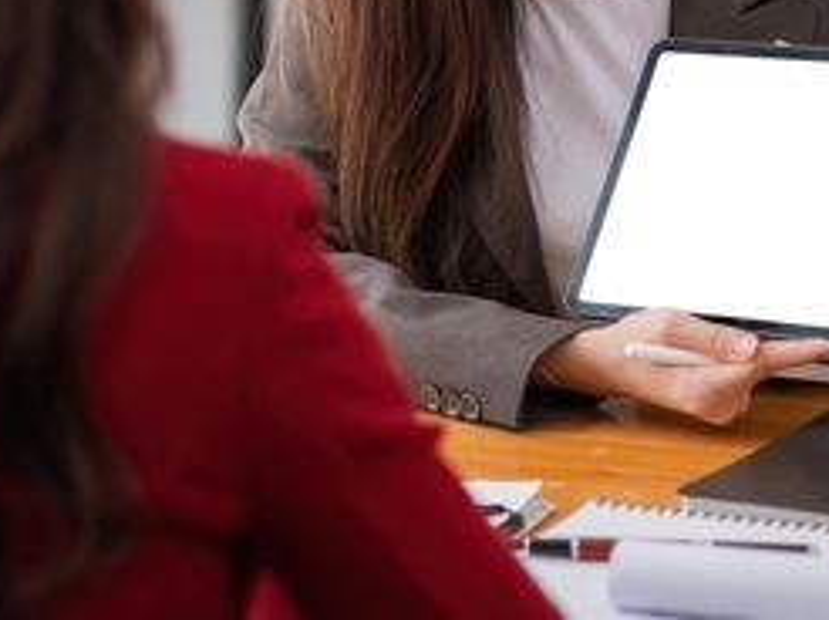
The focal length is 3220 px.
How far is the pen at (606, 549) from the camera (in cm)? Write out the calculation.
Edge pixels: (523, 549), (813, 551)
True size across the line of sight ≈ 15.0 cm
Size in pixels = √((813 - 523)² + (551 - 549)²) = 290 px
Depth = focal length · true size / size in pixels = 3220 · 15.0 / 290 = 166.6 cm
